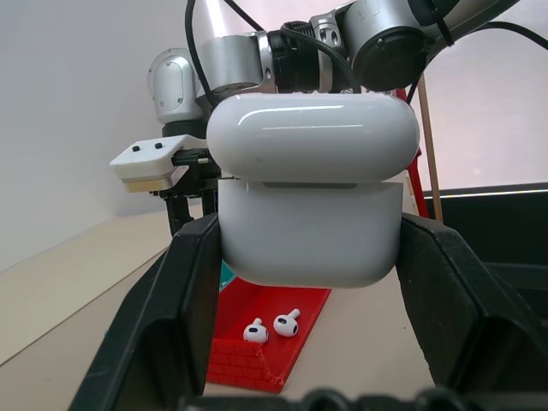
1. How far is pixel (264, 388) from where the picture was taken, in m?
Approx. 0.196 meters
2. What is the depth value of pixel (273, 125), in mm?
Approx. 74 millimeters
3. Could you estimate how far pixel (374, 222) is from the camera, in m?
Approx. 0.084 meters
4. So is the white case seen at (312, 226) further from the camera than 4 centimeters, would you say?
Yes
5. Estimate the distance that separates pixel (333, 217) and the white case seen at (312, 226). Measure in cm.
Approx. 0.6 centimeters
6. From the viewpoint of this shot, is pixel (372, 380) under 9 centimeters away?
No
